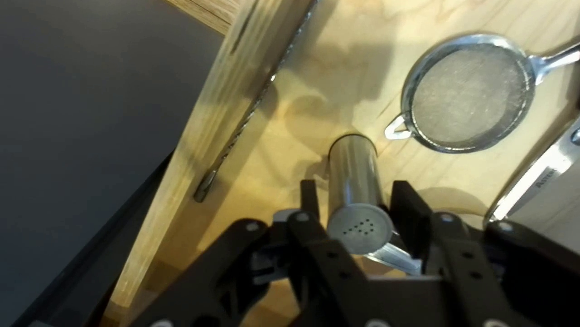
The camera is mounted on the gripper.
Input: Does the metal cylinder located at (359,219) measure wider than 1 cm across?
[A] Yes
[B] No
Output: A
